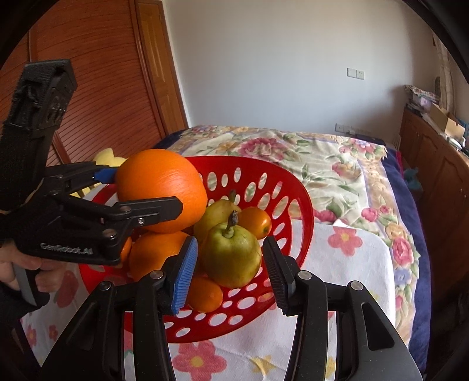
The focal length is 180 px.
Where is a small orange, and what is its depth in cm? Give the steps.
Position in the image: (258, 221)
Edges: (241, 210), (270, 232)
Span in the image = sqrt((270 - 241)**2 + (232 - 210)**2) = 36 px
Physical span ~ 3.7 cm
Depth = focal length * physical span / span in the image = 180 * 3.7 / 36 = 18.5 cm
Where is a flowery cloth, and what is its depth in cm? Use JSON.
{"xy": [351, 263], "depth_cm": 18.3}
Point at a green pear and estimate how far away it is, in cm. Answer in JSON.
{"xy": [231, 255], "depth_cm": 13.4}
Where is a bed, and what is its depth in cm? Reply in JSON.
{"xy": [322, 158], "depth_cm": 84.4}
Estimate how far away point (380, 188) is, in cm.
61.3
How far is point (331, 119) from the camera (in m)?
1.52
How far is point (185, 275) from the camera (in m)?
0.09
